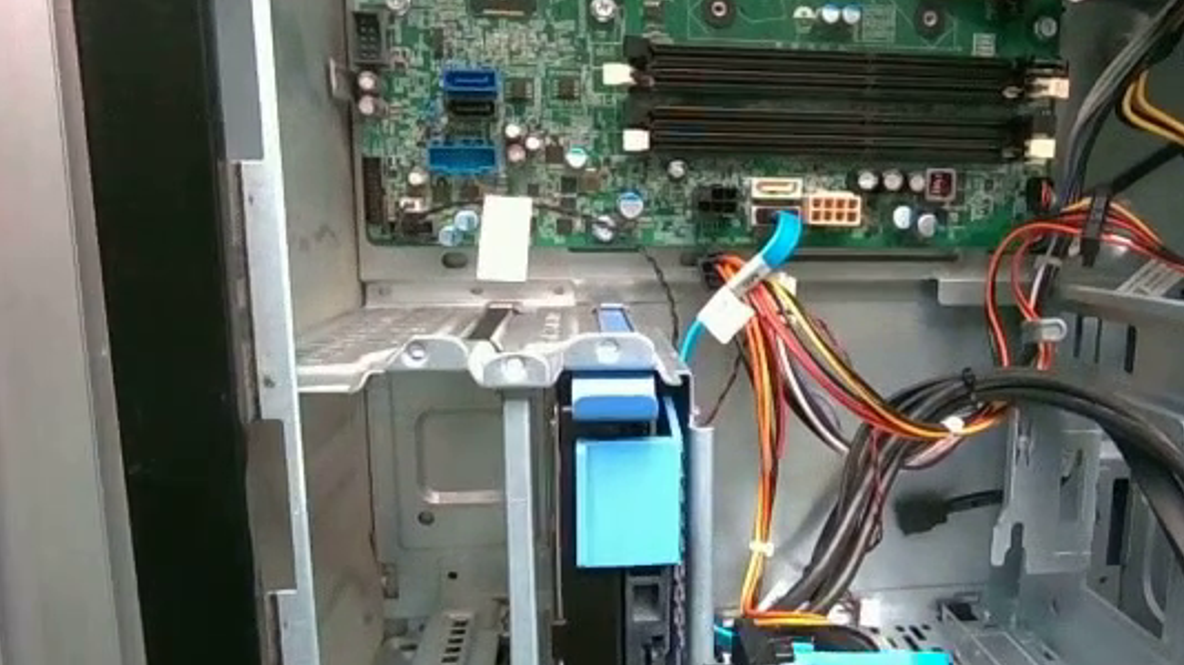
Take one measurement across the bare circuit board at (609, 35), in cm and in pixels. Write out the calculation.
True span ≈ 24.0 cm
Opposite edges: (353, 35), (1056, 35)
Span in the image = 1056 - 353 = 703 px
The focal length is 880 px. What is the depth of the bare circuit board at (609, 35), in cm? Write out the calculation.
Distance from the camera = focal length × true span / span in the image = 880 × 24.0 / 703 = 30.0 cm
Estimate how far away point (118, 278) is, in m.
0.14
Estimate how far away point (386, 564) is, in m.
0.33
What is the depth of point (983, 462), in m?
0.35
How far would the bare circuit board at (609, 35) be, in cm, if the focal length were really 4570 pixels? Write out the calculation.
Distance from the camera = focal length × true span / span in the image = 4570 × 24.0 / 703 = 156.0 cm
